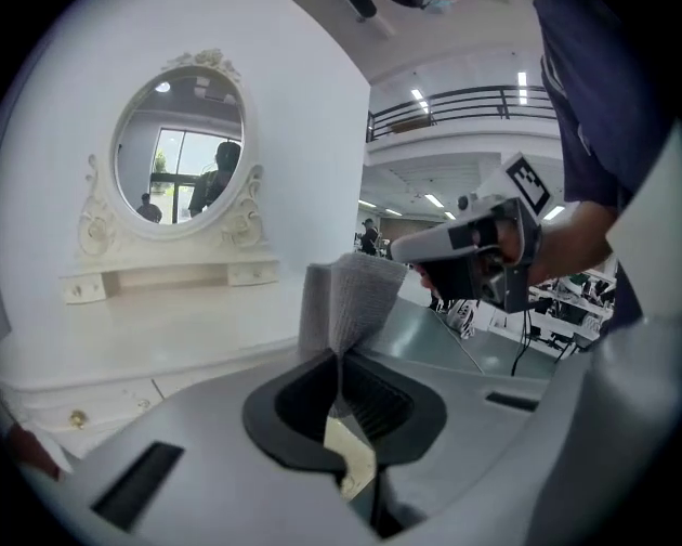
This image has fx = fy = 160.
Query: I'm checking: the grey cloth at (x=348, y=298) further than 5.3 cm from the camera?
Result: Yes.
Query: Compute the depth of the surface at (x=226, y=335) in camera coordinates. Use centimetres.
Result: About 24.4 cm.
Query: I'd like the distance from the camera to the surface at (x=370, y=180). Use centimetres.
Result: About 378.3 cm.
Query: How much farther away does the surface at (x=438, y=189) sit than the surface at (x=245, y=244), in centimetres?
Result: About 312.7 cm.
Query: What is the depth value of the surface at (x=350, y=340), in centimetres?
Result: About 10.3 cm.
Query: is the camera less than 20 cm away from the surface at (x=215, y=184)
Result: No.
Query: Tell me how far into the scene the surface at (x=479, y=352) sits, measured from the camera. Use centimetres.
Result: About 133.7 cm.
